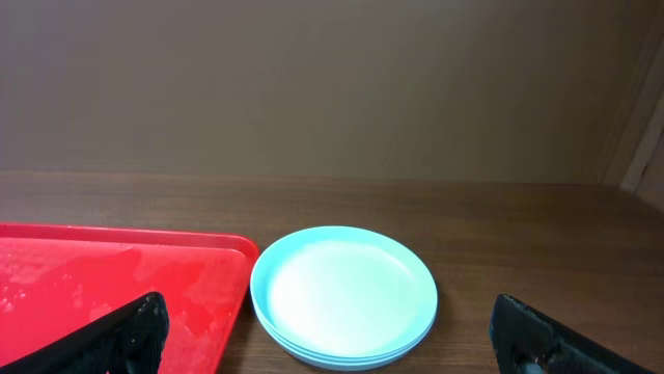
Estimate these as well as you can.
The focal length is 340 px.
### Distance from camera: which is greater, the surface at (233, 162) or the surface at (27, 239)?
The surface at (233, 162)

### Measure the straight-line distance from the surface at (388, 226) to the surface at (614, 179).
Around 18.4 inches

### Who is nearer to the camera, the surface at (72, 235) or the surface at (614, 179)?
The surface at (72, 235)

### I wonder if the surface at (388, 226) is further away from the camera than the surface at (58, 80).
No

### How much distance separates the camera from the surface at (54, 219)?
Around 18.9 inches

